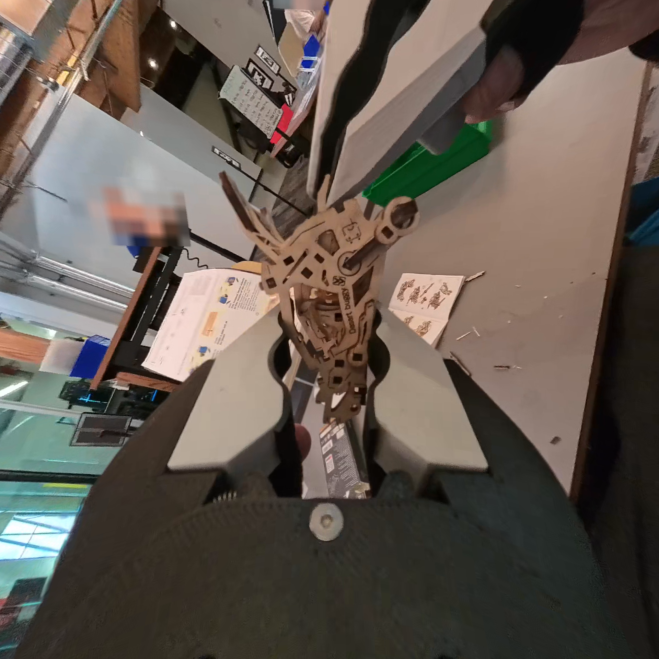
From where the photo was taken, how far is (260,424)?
7.1 cm

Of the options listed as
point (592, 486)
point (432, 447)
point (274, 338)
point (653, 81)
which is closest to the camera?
point (432, 447)

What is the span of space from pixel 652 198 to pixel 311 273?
1.035m

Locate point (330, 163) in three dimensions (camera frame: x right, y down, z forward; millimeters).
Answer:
(0, -64, 107)

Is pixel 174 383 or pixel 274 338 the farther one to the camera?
pixel 174 383

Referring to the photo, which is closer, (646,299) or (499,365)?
(646,299)

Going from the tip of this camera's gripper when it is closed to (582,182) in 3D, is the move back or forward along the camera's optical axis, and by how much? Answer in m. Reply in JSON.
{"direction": "forward", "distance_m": 0.255}

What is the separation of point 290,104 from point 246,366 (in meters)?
3.490

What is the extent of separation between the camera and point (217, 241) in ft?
15.011

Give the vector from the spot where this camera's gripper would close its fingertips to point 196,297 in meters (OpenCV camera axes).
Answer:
(-0.333, -0.064, 0.541)

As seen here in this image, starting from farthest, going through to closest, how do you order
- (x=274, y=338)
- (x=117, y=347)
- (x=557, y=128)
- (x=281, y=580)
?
(x=117, y=347) > (x=557, y=128) > (x=274, y=338) > (x=281, y=580)

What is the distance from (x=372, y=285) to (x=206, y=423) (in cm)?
7.4

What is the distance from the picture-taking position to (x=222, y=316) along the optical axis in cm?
63.9

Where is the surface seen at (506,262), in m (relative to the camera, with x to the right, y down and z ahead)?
(0.293, -0.110, 0.456)

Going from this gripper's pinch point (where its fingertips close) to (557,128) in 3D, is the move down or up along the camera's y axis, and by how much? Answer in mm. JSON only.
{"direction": "up", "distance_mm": 324}

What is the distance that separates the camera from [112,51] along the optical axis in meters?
4.716

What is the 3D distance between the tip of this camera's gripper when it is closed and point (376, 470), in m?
0.455

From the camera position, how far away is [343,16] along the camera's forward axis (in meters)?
0.097

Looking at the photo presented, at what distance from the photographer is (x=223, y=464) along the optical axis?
0.203 ft

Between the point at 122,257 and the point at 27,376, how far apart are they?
6.561 ft

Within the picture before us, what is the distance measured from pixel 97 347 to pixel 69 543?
6.231 feet

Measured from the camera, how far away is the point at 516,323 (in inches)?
16.20

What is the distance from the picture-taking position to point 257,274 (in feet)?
2.154

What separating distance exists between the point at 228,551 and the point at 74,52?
222.56 inches

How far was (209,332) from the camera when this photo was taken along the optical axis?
2.077ft

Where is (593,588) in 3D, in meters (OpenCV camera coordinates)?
(0.043, 0.042, 0.045)

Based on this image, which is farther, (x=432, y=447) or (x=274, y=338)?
(x=274, y=338)
